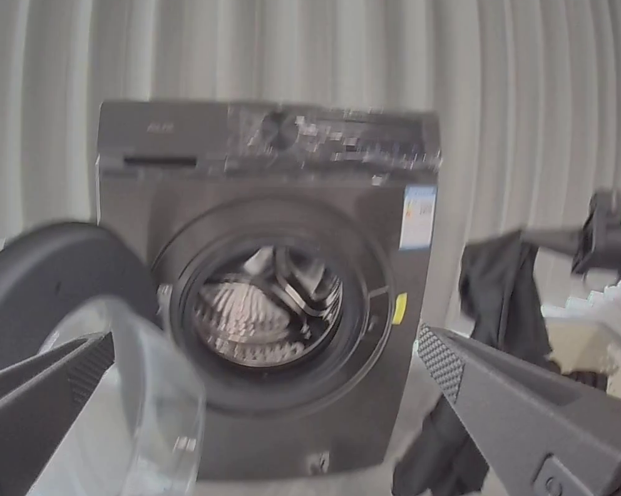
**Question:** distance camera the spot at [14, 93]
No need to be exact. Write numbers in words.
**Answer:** sixty centimetres

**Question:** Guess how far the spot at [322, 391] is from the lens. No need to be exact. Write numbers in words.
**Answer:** sixty-six centimetres

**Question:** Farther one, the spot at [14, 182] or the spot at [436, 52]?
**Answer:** the spot at [436, 52]

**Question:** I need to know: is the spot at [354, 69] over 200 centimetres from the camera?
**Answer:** no

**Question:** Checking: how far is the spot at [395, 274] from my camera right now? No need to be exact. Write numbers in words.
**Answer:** sixty centimetres

